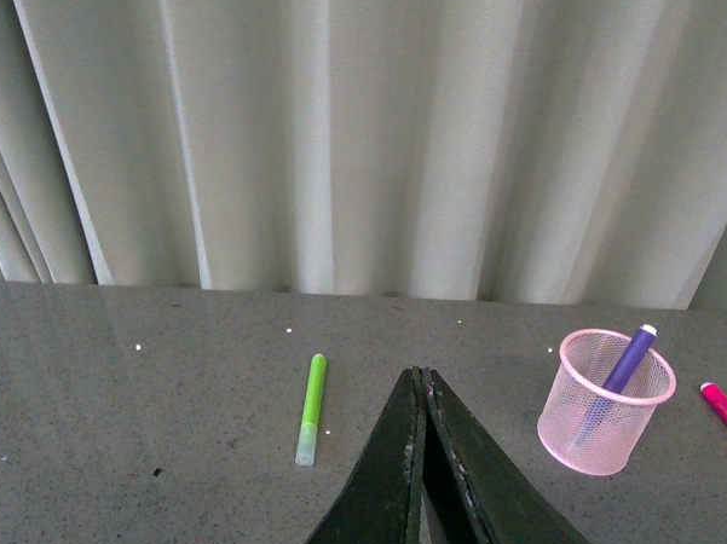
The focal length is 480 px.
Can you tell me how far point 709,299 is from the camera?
0.66m

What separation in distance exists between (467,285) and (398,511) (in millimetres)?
593

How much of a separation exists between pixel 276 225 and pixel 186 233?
0.12m

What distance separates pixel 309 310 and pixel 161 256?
0.22 m

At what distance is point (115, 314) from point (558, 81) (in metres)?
0.58

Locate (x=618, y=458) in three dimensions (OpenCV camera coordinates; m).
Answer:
(0.217, 0.159, 0.399)

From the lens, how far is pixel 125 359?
0.51 m

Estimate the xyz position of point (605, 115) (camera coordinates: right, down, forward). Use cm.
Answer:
(25.6, -16.6, 50.9)

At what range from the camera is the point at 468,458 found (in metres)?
0.07

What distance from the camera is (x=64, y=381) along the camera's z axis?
48.2 cm

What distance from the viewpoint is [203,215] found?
22.74 inches

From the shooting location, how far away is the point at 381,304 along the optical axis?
62.9 cm

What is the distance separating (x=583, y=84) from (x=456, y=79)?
0.450ft

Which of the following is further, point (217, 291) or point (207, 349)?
point (217, 291)

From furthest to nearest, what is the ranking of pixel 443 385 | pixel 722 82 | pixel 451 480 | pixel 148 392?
pixel 722 82 → pixel 148 392 → pixel 443 385 → pixel 451 480

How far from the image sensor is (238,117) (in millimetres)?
539

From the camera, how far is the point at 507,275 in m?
0.67

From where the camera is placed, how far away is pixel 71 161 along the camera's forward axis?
532 millimetres

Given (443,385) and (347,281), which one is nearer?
(443,385)

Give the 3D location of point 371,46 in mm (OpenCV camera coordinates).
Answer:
(9, -226, 488)

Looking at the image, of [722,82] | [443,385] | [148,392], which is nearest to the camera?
[443,385]

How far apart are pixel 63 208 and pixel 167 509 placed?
40.6 centimetres
